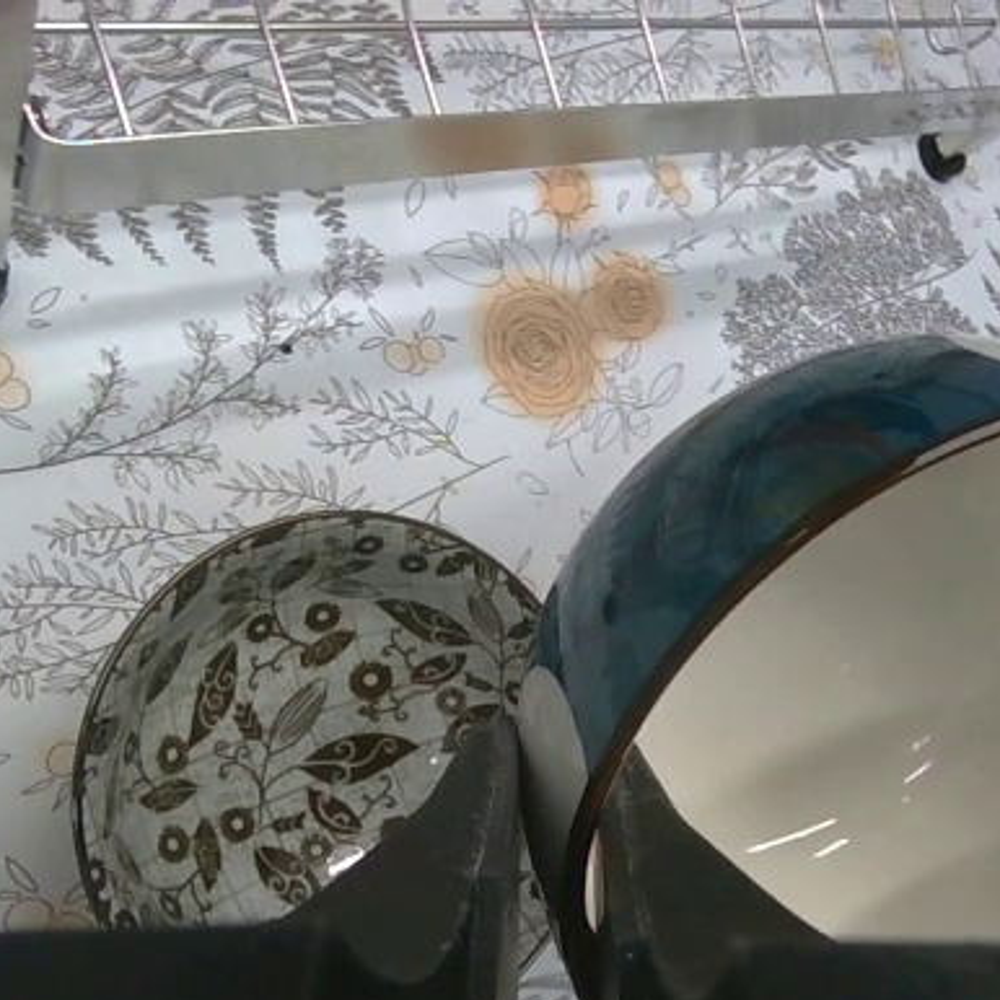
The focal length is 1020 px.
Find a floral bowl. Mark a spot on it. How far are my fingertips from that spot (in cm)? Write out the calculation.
Where the fingertips would meet: at (560, 754), depth ≈ 14.9 cm
Floral bowl: at (283, 705), depth ≈ 25.6 cm
Ahead = object depth - fingertip depth = 25.6 - 14.9 = 10.7 cm
Right of the fingertips ≈ -7.1 cm
Down from the fingertips ≈ 0.1 cm
Straight-line distance = sqrt(ahead^2 + right^2 + down^2) = sqrt(10.7^2 + (-7.1)^2 + 0.1^2) = 12.8 cm
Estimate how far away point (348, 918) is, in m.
0.079
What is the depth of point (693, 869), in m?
0.091
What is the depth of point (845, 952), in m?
0.034
